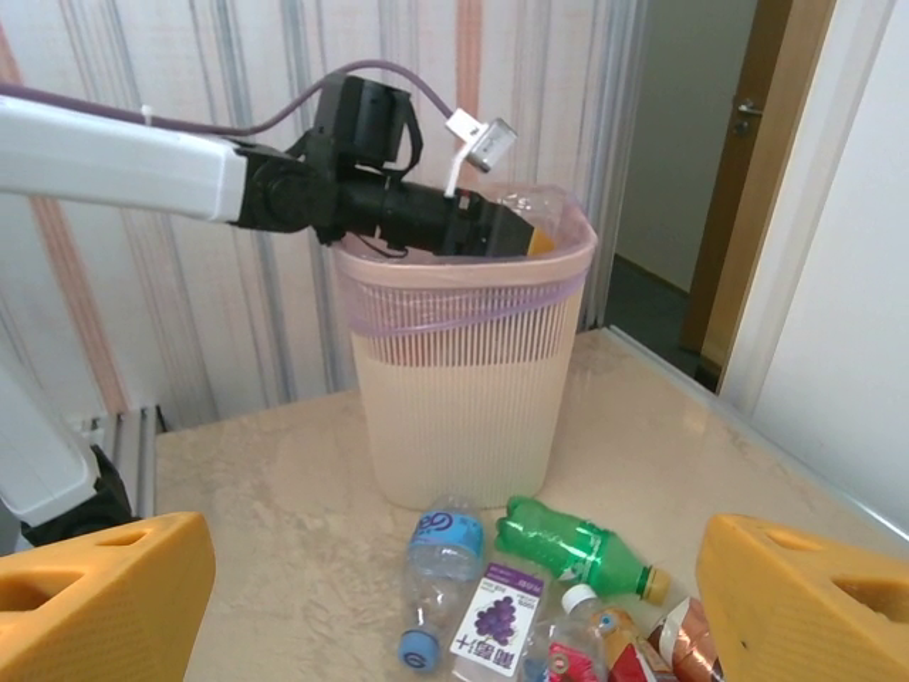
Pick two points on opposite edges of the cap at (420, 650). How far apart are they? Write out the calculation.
Actual size ≈ 3.2 cm
Opposite edges: (400, 646), (439, 655)
Apparent size = √((439 - 400)² + (655 - 646)²) = 40 px
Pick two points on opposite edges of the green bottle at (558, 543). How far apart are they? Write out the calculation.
Actual size ≈ 16.1 cm
Opposite edges: (499, 519), (666, 589)
Apparent size = √((666 - 499)² + (589 - 519)²) = 181 px
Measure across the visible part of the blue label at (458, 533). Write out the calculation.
Actual size ≈ 6.4 cm
Opposite edges: (417, 527), (483, 538)
Apparent size = √((483 - 417)² + (538 - 527)²) = 67 px
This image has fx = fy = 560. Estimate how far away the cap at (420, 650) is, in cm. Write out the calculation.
Distance from the camera = focal length · actual size / apparent size = 560 · 3.2 / 40 = 44.8 cm
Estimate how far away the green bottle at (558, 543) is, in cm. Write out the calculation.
Distance from the camera = focal length · actual size / apparent size = 560 · 16.1 / 181 = 49.8 cm
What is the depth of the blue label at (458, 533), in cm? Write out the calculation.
Distance from the camera = focal length · actual size / apparent size = 560 · 6.4 / 67 = 53.5 cm
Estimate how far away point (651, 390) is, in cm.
82.7
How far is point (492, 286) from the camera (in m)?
0.456
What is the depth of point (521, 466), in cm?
58.2
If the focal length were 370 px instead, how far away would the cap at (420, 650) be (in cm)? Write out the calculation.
Distance from the camera = focal length · actual size / apparent size = 370 · 3.2 / 40 = 29.6 cm
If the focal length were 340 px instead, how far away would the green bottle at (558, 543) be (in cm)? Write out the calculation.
Distance from the camera = focal length · actual size / apparent size = 340 · 16.1 / 181 = 30.2 cm
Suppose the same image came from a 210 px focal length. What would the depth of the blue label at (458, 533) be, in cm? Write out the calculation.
Distance from the camera = focal length · actual size / apparent size = 210 · 6.4 / 67 = 20.1 cm
